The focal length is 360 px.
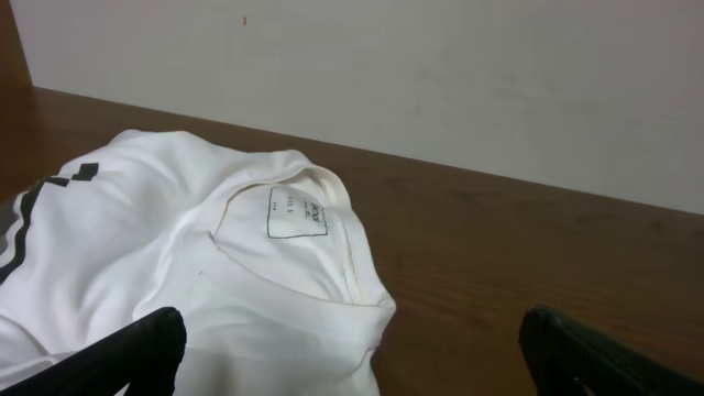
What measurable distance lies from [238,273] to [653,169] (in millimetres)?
728

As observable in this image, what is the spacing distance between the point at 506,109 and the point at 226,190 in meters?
0.480

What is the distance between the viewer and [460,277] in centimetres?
37.9

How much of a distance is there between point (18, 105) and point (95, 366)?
669 mm

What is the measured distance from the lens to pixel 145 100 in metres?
0.594

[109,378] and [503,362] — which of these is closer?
[109,378]

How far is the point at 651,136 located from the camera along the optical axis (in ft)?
1.923

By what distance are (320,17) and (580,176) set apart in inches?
20.27

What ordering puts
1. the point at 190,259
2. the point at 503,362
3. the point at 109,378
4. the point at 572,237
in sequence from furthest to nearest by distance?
the point at 572,237 > the point at 503,362 > the point at 190,259 > the point at 109,378

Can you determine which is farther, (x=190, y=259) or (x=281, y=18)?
(x=281, y=18)

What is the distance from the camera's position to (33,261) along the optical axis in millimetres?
164

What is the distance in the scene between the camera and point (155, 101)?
1.951 ft

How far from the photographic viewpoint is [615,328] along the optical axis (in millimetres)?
357

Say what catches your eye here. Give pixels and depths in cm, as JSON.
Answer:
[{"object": "T-shirt", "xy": [165, 264], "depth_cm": 20.8}]

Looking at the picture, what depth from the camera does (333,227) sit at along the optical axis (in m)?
0.247

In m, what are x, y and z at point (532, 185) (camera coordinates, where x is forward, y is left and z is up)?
(0.624, -0.313, 0.023)

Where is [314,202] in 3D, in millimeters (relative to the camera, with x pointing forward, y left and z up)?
(269, 30, -4)

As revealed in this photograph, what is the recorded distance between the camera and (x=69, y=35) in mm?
546
